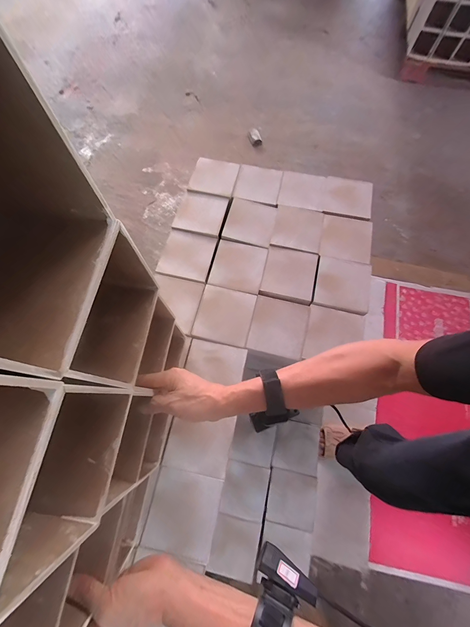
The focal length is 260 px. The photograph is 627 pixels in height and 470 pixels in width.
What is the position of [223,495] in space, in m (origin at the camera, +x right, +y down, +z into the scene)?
(-0.027, 0.428, 0.611)

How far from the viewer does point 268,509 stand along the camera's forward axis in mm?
608

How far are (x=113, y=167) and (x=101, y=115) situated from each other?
482 millimetres

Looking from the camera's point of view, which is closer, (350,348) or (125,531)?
(350,348)

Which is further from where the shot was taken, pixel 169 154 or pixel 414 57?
pixel 414 57

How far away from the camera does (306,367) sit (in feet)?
1.093

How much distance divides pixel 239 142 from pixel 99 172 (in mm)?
769

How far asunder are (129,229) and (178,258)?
80.3 centimetres

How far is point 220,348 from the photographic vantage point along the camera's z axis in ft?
1.641

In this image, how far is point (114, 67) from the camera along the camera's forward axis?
1749mm

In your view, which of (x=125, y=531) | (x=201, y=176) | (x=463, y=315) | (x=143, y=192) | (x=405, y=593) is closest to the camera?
(x=125, y=531)

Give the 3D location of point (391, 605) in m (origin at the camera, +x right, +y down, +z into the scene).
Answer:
(0.482, 0.901, 0.800)

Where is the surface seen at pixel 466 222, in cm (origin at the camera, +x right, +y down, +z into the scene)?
(110.1, -43.2, 123.4)

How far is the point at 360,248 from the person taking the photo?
558 mm

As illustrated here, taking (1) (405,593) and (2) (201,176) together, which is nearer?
(2) (201,176)

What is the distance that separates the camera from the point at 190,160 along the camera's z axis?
4.625ft

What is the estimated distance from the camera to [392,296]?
3.380ft

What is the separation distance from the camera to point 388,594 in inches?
32.08

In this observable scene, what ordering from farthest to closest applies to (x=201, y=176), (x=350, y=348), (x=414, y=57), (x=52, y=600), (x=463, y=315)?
(x=414, y=57), (x=463, y=315), (x=201, y=176), (x=350, y=348), (x=52, y=600)

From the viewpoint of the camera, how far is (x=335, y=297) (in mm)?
529

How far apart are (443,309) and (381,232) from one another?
480 mm

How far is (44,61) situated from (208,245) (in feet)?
7.702

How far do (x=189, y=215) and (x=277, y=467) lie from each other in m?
0.640
